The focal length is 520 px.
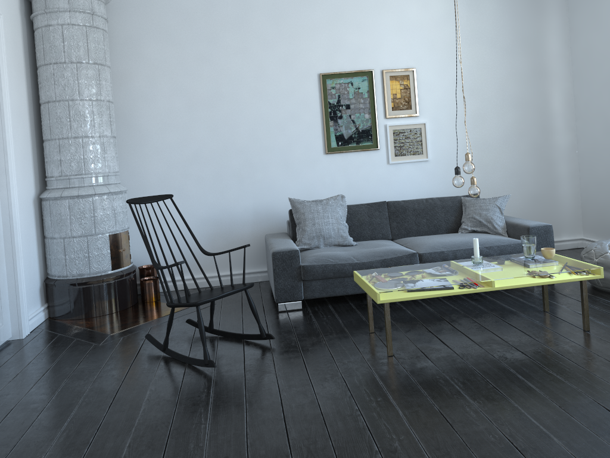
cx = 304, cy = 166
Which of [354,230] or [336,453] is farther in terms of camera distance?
[354,230]

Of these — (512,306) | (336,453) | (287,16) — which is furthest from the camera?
(287,16)

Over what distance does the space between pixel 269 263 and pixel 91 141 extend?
72.4 inches

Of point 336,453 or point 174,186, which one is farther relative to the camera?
point 174,186

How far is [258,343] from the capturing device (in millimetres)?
3449

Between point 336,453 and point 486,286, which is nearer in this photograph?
point 336,453

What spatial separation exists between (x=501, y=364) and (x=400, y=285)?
8.17 metres

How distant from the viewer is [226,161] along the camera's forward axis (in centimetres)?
518

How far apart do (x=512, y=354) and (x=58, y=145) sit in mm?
3755

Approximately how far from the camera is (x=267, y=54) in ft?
17.2

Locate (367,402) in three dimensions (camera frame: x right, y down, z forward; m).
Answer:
(0.30, 1.13, 2.51)

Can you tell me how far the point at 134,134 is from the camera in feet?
16.6

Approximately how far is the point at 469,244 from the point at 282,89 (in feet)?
7.59

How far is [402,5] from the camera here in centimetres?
541

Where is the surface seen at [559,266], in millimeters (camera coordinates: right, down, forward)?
(4917, 1931, 10153)

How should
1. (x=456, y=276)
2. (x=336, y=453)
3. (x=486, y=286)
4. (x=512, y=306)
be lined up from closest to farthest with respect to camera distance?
(x=336, y=453), (x=486, y=286), (x=512, y=306), (x=456, y=276)

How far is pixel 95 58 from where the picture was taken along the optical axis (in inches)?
178

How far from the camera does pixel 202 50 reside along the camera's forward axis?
16.9 feet

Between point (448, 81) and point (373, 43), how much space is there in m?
0.89

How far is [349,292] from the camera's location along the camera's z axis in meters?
4.17

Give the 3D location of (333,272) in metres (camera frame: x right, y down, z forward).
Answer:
(0.23, 0.83, 4.11)

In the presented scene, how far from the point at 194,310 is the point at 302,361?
5.13 feet

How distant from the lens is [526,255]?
3536 mm
